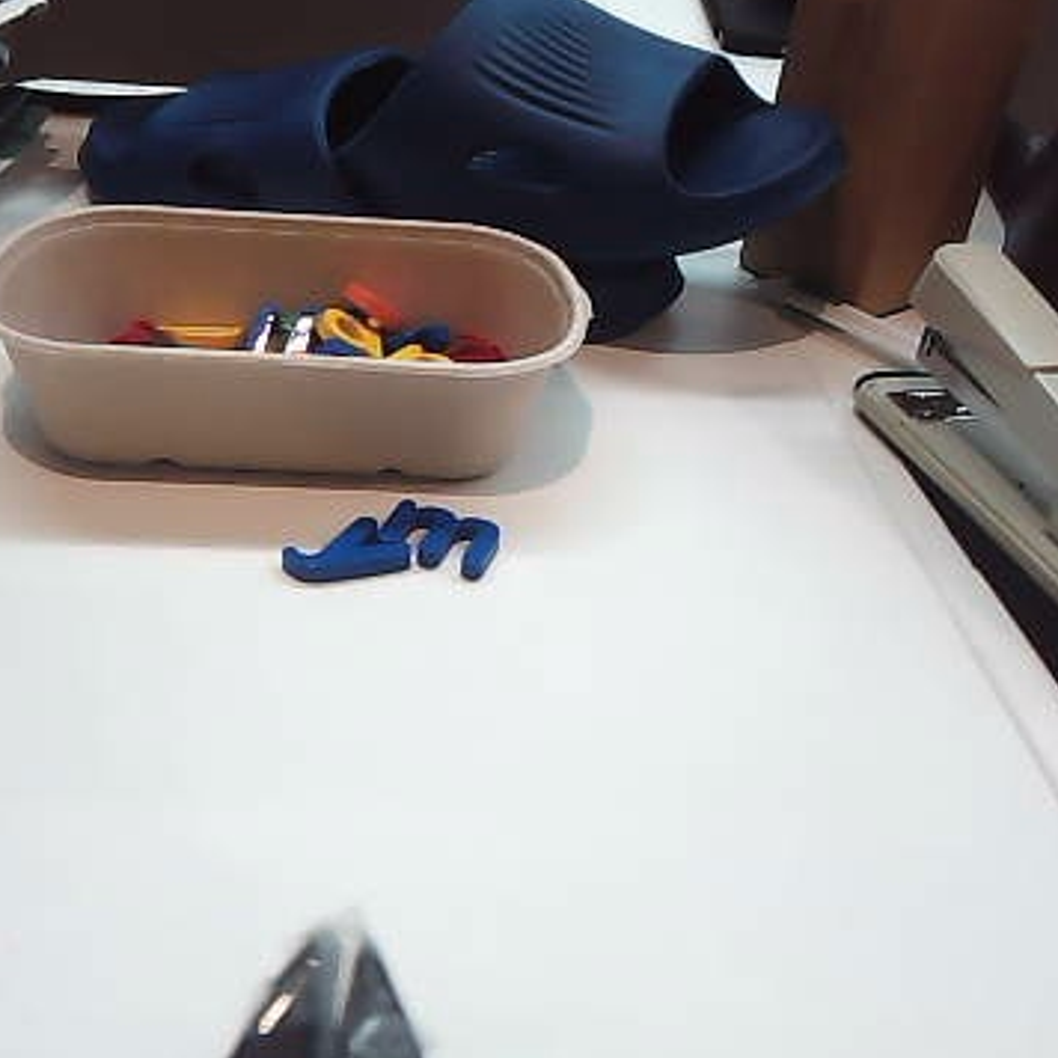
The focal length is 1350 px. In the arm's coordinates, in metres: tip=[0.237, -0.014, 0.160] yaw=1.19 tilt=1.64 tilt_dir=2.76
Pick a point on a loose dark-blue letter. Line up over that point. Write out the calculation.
Loose dark-blue letter: at (393, 539)
Spot straight below the gripper: below the picture
Gap right in the picture: about -0.009 m
Gap up in the picture: about 0.264 m
Picture right, in the arm's axes = (cos(yaw), sin(yaw)) = (cos(1.19), sin(1.19)) = (0.372, 0.928)
Picture up, in the arm's axes = (-sin(yaw), cos(yaw)) = (-0.928, 0.372)
Move = gap right * picture right + gap up * picture up = -0.009 * (0.372, 0.928) + 0.264 * (-0.928, 0.372) = (-0.248, 0.090) m
Target = tip + move = (0.237, -0.014) + (-0.248, 0.090) = (-0.011, 0.076) m
Length of the move = sqrt((-0.248)^2 + 0.090^2) = 0.264 m
Lined up before the move (within 0.02 m)? 0.264 >= 0.02, so no
